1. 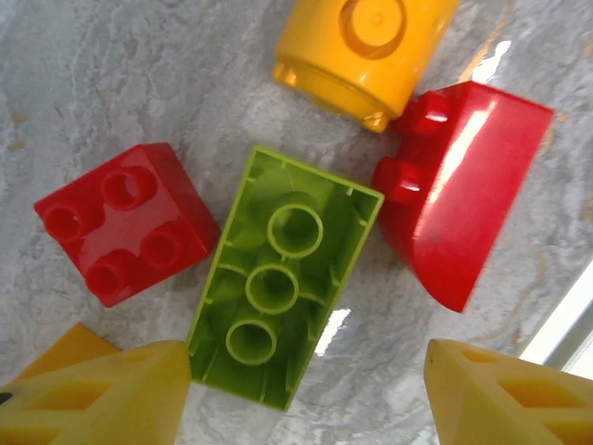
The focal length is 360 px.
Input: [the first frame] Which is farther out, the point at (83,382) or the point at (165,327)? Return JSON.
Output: {"value": "point at (165,327)"}
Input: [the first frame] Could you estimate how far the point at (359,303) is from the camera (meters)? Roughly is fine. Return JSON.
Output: {"value_m": 0.12}
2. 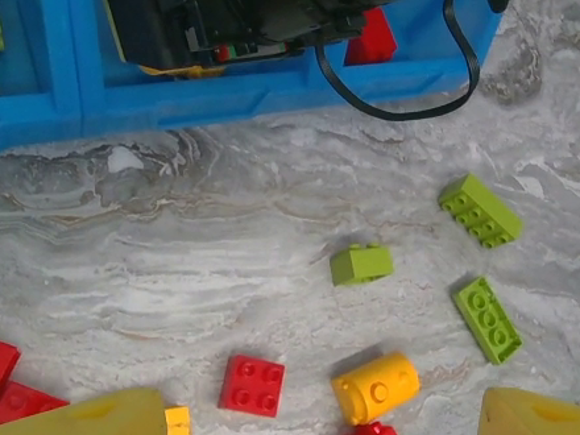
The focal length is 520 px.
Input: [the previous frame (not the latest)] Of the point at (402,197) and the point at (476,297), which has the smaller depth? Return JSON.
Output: {"value": "point at (402,197)"}
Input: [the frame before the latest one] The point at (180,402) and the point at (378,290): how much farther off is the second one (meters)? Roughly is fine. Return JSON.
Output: {"value_m": 0.03}
